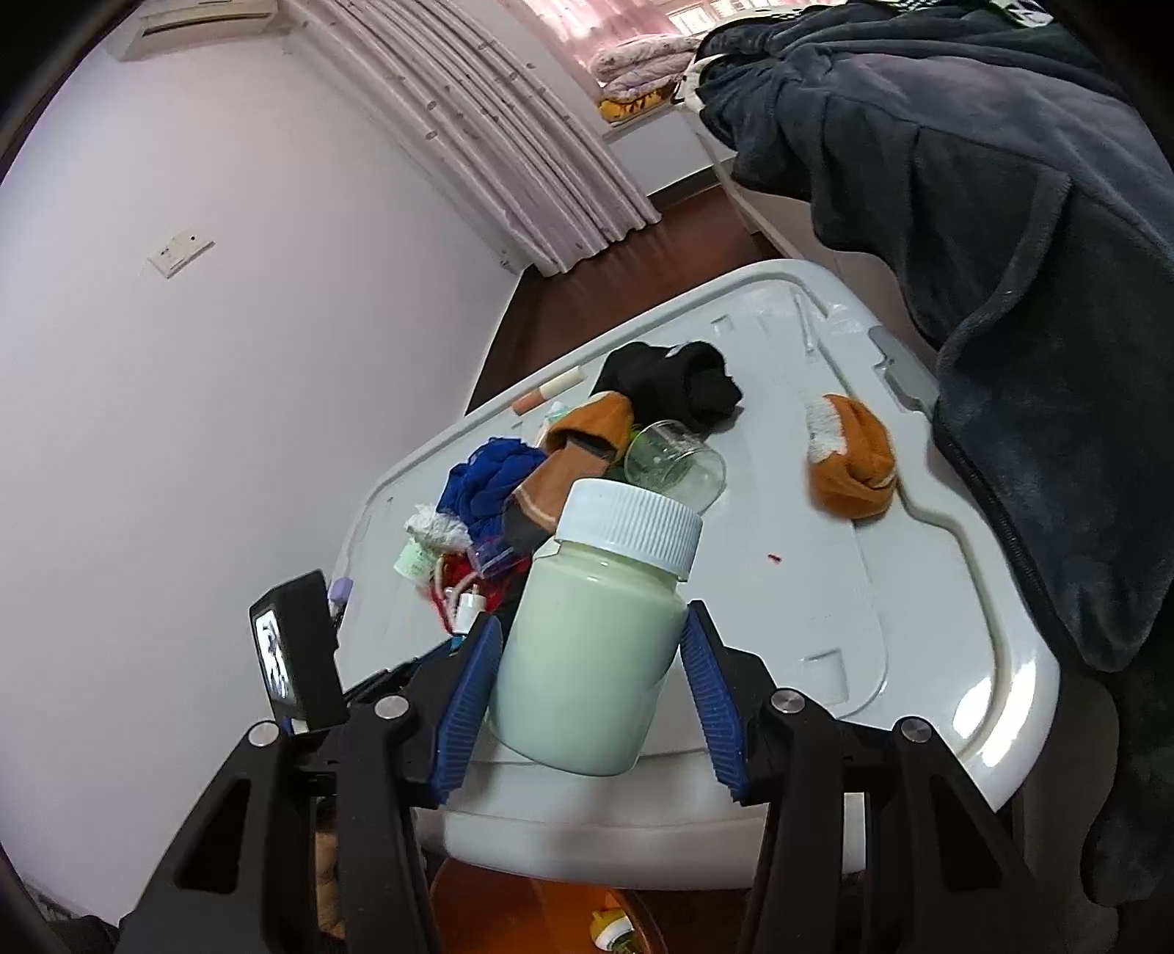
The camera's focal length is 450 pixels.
<question>Which is the more compact object in reality, the white ribbed cap at 629,528 or the orange sock?
[A] the orange sock
[B] the white ribbed cap</question>
<answer>B</answer>
<question>Imagine the robot picked up the white ribbed cap at 629,528 and placed it at the orange sock. Would it have moved the object closer to the camera or farther from the camera?
[A] closer
[B] farther</question>
<answer>B</answer>
<question>Pretend the robot grabs the white ribbed cap at 629,528 and brings it to the orange sock. Does the gripper carry it left or right in the frame?
[A] right
[B] left</question>
<answer>A</answer>
